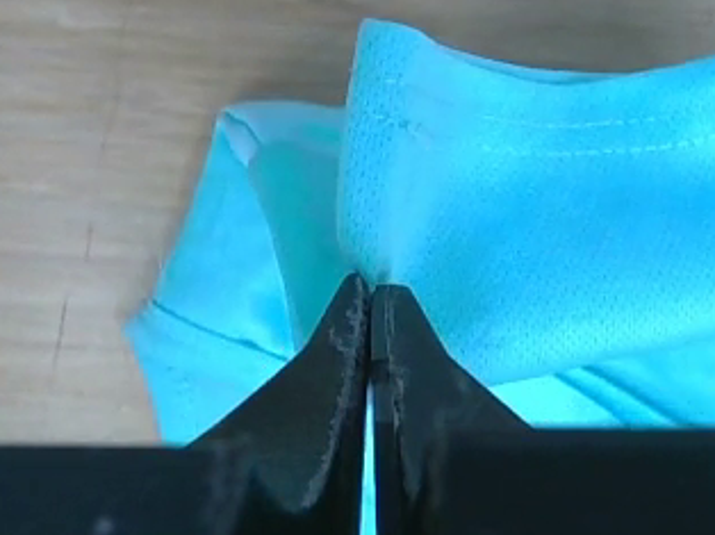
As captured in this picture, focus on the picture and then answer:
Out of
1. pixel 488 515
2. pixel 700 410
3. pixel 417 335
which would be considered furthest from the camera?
pixel 700 410

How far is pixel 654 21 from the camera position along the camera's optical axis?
258 millimetres

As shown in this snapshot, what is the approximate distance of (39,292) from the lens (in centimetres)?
27.7

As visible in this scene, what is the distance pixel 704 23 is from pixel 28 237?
0.213m

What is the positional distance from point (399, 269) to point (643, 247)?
5.3 cm

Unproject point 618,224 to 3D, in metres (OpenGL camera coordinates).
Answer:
(0.054, 0.009, -0.184)

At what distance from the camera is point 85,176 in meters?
0.268

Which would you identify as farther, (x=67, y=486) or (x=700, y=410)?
(x=700, y=410)

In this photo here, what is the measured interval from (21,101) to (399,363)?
196 mm

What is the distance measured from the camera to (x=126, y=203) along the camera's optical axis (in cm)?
27.1

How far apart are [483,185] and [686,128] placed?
49 mm

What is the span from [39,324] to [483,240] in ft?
0.524

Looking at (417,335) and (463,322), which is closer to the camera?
(417,335)

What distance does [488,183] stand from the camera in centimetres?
18.3

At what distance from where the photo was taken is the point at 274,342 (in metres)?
0.276

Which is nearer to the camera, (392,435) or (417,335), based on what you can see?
(392,435)

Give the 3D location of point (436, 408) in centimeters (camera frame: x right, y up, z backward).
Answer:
(0.8, -1.4, -9.3)

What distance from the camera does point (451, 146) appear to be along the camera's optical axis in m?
0.182

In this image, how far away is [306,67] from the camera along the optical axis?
0.261 metres

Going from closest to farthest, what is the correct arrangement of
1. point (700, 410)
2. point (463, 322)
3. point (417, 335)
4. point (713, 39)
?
point (417, 335) → point (463, 322) → point (713, 39) → point (700, 410)

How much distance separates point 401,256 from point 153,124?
4.90 inches

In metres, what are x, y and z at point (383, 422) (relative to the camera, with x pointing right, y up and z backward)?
(0.003, -0.016, -0.092)

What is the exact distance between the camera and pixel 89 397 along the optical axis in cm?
28.6
